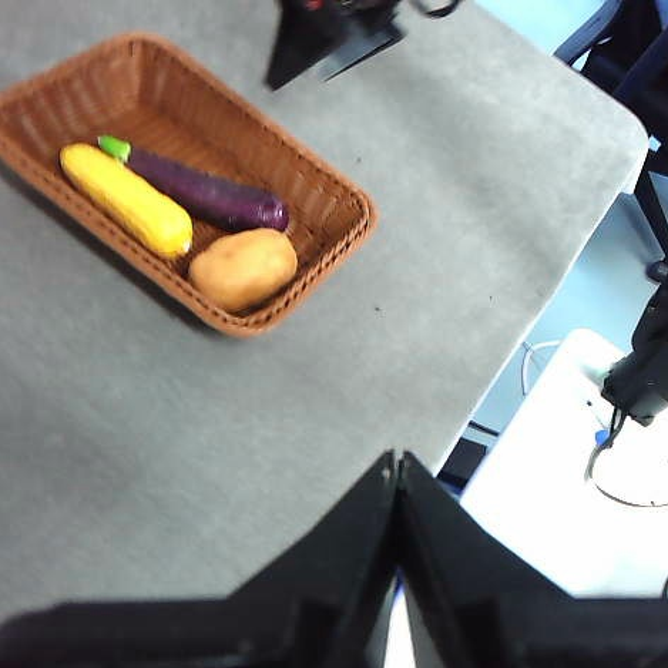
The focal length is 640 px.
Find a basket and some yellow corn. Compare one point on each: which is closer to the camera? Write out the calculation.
Basket: at (251, 145), depth ~ 60.5 cm
Yellow corn: at (126, 198), depth ~ 53.4 cm
Compare the depths: 53.4 < 60.5
Answer: yellow corn
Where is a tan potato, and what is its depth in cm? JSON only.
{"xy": [241, 268], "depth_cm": 53.3}
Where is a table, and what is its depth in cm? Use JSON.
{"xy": [101, 457], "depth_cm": 47.2}
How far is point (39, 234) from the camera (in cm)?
54.1
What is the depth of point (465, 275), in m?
0.657
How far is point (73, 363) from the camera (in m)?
0.498
